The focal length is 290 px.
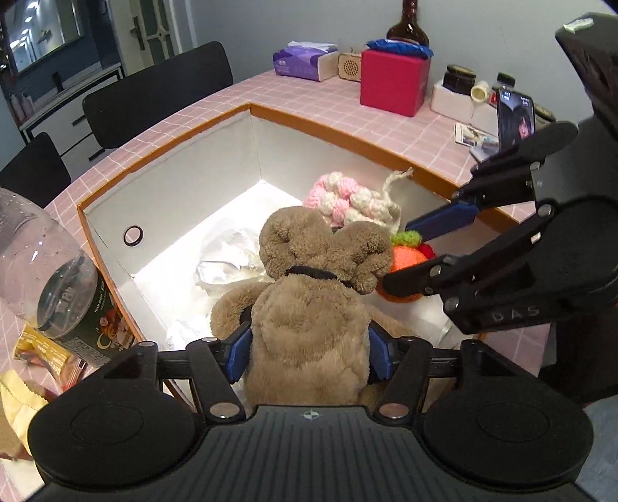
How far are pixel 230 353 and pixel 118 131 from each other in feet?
2.332

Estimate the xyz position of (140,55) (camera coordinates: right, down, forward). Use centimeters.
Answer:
(-109.2, -129.6, 124.9)

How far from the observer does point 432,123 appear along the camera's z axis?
48.1 centimetres

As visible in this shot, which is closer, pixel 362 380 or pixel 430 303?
pixel 362 380

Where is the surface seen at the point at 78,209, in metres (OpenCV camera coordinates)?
(-0.204, -0.042, 0.189)

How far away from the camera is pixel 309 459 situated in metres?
0.046

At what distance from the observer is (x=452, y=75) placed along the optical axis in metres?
0.443

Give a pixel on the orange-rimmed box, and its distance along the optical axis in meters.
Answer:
(166, 154), 0.246 meters

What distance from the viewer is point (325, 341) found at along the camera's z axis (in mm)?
119

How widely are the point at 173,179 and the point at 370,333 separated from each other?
24.9 centimetres

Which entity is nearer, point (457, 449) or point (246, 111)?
point (457, 449)

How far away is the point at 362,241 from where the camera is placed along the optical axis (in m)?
0.163

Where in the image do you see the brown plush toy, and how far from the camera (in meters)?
(309, 309), 0.130 meters

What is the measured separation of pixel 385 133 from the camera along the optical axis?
44.8cm

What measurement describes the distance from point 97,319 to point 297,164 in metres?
0.243

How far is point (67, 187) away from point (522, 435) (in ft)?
2.273

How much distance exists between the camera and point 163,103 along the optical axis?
1.916 feet

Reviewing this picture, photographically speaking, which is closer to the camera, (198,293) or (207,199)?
(198,293)

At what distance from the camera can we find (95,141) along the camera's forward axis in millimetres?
1414
